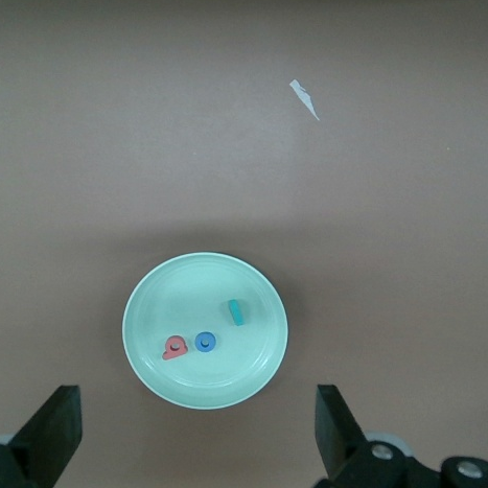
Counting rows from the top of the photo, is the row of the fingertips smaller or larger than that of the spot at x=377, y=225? larger
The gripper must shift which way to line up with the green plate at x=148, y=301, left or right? left
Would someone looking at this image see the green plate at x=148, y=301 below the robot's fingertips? no
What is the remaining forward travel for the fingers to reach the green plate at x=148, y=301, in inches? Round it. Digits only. 13
